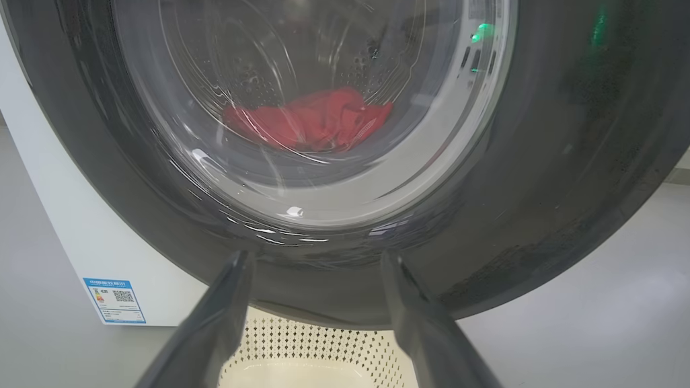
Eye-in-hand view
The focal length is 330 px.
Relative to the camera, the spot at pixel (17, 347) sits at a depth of 0.465 metres.
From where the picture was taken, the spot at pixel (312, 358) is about 0.547 metres away.
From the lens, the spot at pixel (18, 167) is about 0.841 metres away.
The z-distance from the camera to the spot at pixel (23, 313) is 0.517 metres.
